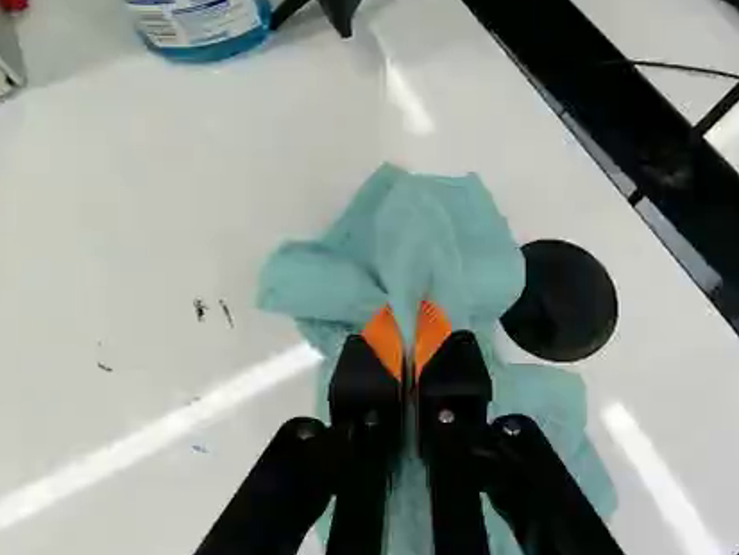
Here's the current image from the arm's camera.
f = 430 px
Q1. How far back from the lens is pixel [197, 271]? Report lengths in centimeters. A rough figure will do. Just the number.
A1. 33

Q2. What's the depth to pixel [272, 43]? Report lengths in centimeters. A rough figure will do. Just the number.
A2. 39

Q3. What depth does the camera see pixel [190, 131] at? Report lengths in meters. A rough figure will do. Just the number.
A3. 0.37

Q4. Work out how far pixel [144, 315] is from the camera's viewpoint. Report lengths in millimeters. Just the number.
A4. 325

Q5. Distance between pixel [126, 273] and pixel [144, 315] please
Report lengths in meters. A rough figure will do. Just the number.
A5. 0.04

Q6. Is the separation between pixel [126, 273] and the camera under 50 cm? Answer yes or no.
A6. yes

